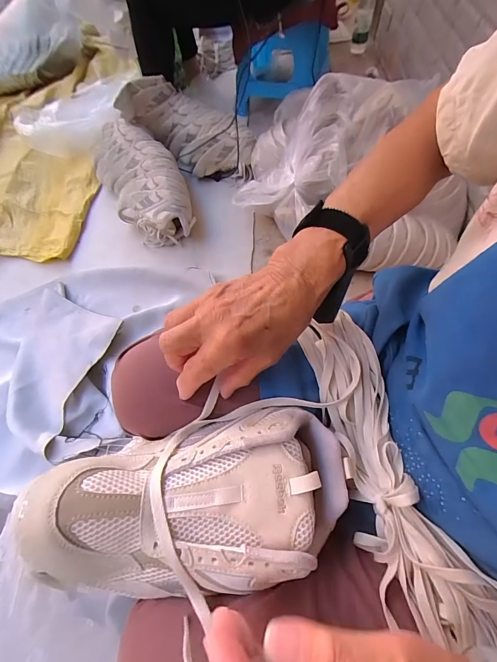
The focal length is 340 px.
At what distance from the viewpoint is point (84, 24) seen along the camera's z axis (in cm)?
175.9

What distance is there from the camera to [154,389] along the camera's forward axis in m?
0.288

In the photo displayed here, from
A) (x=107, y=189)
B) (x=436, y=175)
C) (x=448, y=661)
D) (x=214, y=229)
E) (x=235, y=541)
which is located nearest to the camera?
(x=448, y=661)

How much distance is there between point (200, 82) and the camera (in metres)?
1.315

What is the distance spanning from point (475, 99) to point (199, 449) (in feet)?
1.028

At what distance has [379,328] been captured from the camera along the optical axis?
0.341 metres

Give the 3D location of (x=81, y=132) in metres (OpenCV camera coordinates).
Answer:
(-0.598, -0.711, 1.214)

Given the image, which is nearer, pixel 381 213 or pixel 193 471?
pixel 193 471

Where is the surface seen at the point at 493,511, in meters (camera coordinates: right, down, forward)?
(0.161, 0.119, 0.223)

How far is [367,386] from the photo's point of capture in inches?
12.69

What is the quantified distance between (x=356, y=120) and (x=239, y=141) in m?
0.413

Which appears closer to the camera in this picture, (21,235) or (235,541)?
(235,541)

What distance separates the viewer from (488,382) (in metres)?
0.215

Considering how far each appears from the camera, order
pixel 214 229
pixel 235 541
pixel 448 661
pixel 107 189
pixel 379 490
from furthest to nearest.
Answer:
pixel 107 189 → pixel 214 229 → pixel 379 490 → pixel 235 541 → pixel 448 661

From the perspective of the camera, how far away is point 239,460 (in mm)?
243

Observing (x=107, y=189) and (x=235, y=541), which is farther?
(x=107, y=189)

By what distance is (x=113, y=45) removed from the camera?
1212 millimetres

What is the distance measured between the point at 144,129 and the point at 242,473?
1.176 m

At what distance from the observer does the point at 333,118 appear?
2.575 feet

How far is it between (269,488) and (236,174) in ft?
3.547

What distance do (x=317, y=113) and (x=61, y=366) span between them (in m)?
0.816

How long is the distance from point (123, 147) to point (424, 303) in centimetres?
108.0

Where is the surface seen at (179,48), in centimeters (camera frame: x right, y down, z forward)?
(-25.0, -103.1, 123.9)
